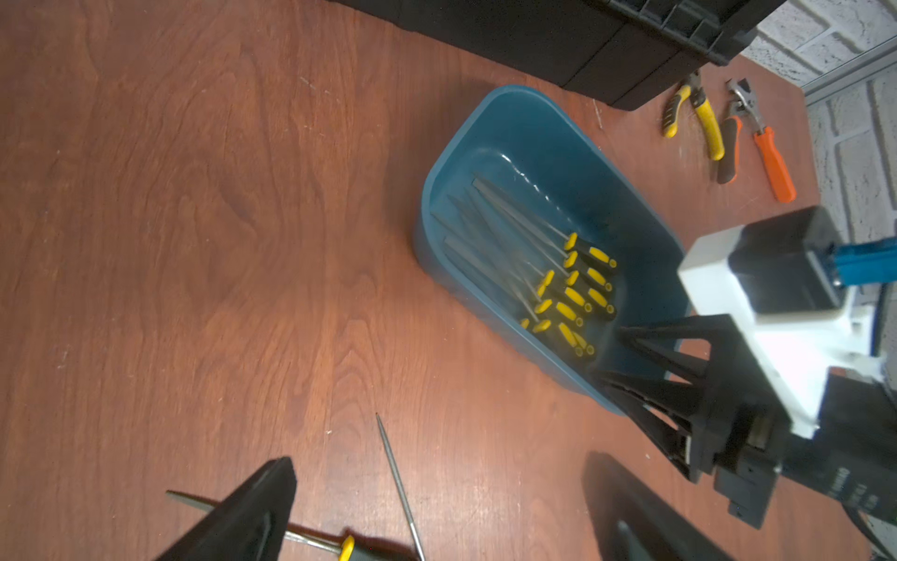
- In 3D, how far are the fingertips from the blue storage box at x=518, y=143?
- 269 millimeters
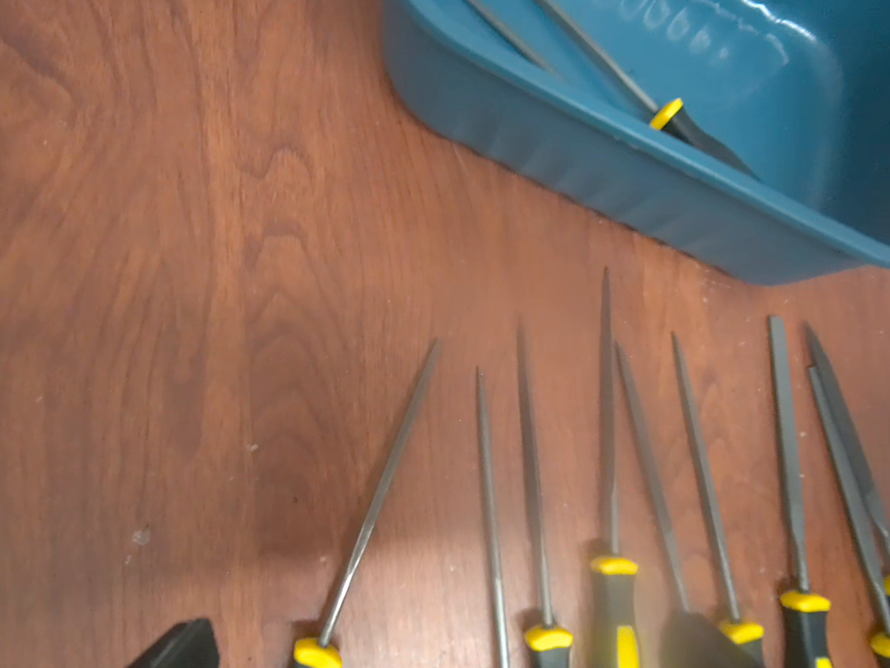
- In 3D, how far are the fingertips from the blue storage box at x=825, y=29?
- 310 millimeters
